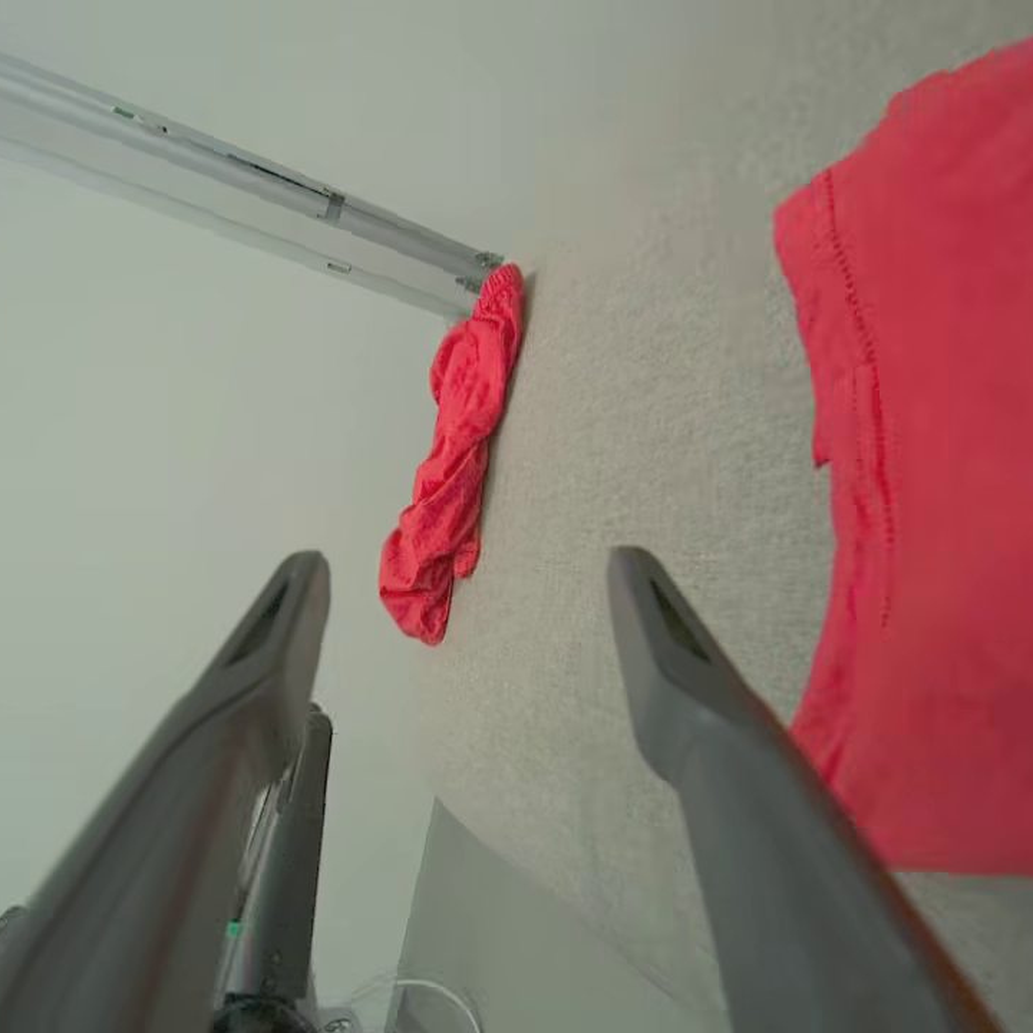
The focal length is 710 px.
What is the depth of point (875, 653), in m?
0.144
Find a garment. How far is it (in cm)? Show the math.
Location: (426, 557)
Edges: (408, 634), (508, 264)
Span in pixels = √((508 − 408)² + (634 − 264)²) = 383 px
Physical span ≈ 27.7 cm
Distance = focal length × physical span ÷ span in pixels = 710 × 27.7 ÷ 383 = 51.3 cm
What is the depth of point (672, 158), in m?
0.359
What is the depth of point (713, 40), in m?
0.357
